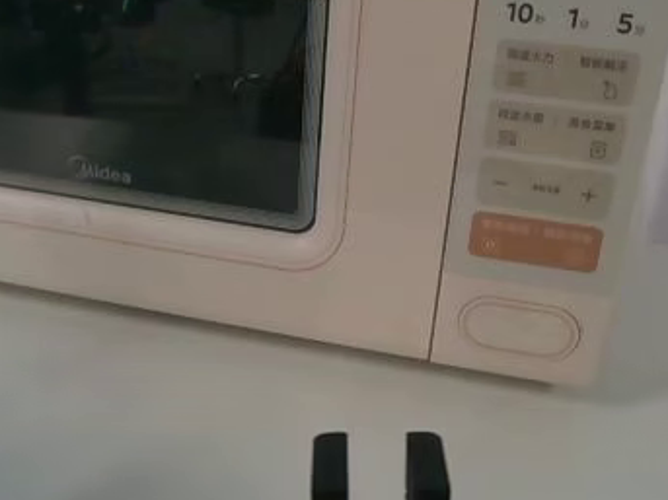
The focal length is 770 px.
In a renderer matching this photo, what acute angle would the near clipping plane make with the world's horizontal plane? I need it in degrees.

62

